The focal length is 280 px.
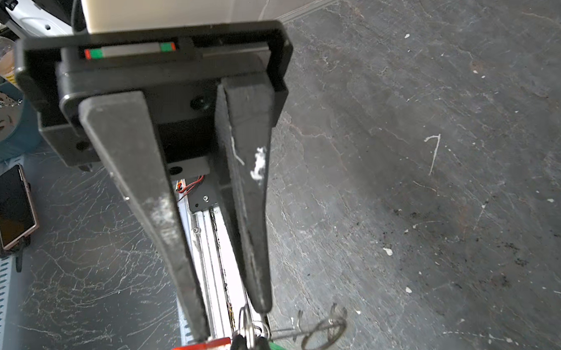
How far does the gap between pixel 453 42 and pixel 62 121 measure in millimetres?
613

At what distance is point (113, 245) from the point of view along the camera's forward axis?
47.0 centimetres

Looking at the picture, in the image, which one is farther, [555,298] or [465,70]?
[465,70]

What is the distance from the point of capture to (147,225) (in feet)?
0.289

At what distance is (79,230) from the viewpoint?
0.491m

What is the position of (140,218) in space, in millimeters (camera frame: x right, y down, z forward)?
(-48, 14, 89)

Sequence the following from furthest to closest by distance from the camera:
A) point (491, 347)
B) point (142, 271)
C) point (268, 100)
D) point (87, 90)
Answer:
1. point (142, 271)
2. point (491, 347)
3. point (268, 100)
4. point (87, 90)

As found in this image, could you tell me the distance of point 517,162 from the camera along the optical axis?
439mm

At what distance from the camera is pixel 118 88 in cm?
9.1

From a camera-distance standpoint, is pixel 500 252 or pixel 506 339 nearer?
pixel 506 339

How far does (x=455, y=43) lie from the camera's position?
0.535m

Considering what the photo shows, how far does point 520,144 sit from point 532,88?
3.84 inches

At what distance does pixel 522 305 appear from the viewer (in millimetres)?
368

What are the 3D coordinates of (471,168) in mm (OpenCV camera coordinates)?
(276, -8, 444)

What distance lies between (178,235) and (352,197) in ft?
1.272

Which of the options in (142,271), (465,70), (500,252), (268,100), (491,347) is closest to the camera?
(268,100)

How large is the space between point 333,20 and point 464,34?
0.233 meters

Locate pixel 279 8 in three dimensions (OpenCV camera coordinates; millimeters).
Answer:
(-9, -368, 684)

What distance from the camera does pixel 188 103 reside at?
4.30 inches

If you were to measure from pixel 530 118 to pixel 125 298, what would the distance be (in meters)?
0.680

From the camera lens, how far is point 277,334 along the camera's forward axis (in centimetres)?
38.6

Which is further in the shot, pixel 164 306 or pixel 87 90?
pixel 164 306

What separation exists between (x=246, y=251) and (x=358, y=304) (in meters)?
0.341
